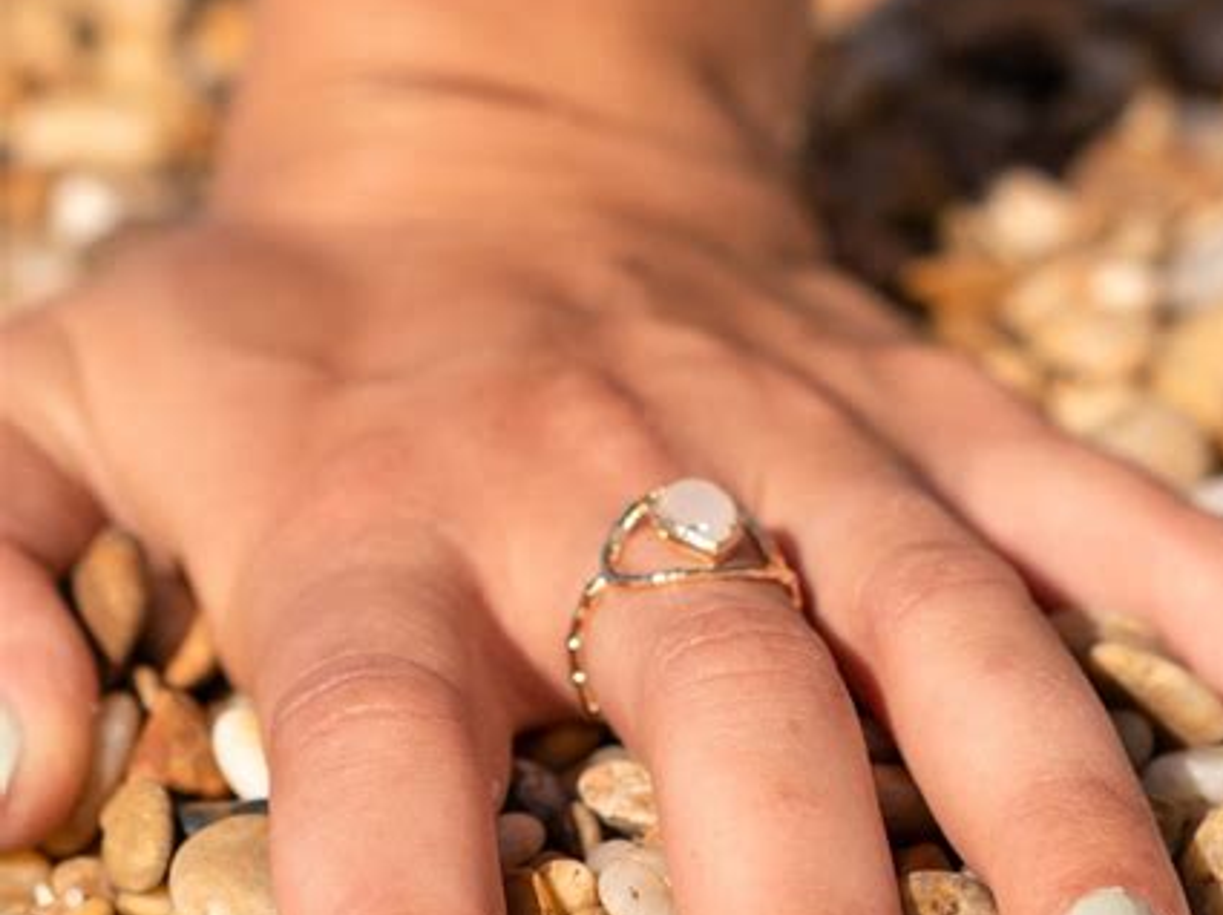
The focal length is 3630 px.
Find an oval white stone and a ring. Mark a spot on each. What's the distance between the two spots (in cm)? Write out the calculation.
Oval white stone: pixel (1212, 772), depth: about 34.5 cm
Ring: pixel (689, 533), depth: about 34.9 cm
Gap across the image: about 5.5 cm
Depth gap = 34.9 - 34.5 = 0.4 cm
Straight-line distance = sqrt(gap across the image^2 + depth gap^2) = sqrt(5.5^2 + 0.4^2) = 5.5 cm
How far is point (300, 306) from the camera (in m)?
0.405
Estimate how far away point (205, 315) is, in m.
0.397
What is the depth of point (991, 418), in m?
0.398
